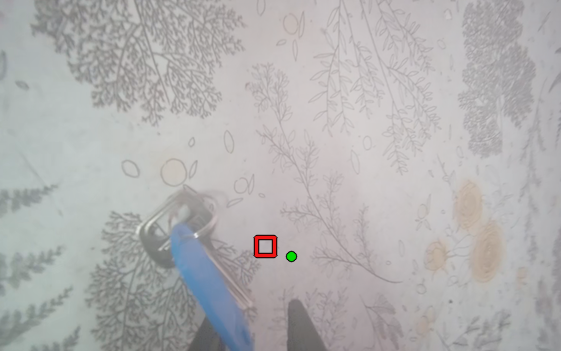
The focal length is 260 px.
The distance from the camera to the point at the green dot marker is 0.114 meters.
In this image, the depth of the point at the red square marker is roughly 0.108 meters.
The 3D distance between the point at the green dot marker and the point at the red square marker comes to 0.014 meters.
